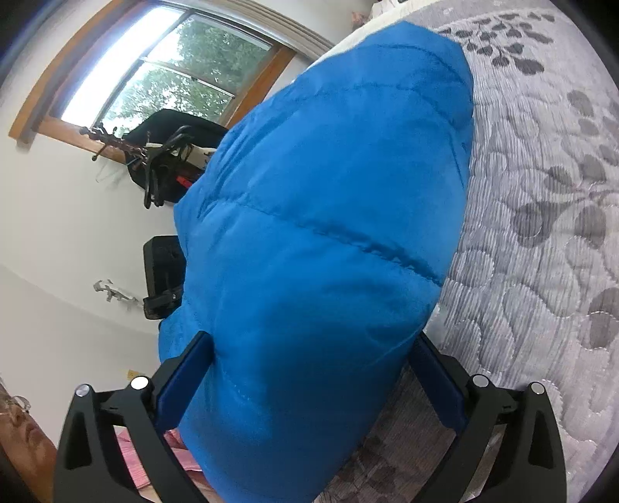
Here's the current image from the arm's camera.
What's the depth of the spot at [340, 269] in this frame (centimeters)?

8.6 cm

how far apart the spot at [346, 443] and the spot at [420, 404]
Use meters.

0.044 m

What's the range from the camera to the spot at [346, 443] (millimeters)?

95 mm

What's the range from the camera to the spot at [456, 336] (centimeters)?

10.0 cm

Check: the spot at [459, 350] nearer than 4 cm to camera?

No

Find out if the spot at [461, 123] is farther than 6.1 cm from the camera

Yes

